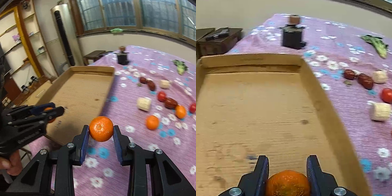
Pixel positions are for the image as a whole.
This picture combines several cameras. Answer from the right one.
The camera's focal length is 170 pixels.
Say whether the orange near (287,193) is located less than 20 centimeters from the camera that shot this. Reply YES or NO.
YES
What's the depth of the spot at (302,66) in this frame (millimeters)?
331
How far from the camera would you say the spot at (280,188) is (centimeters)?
8.9
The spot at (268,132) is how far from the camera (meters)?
0.215
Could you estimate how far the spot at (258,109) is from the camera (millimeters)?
245
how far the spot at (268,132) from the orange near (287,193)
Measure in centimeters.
13.2
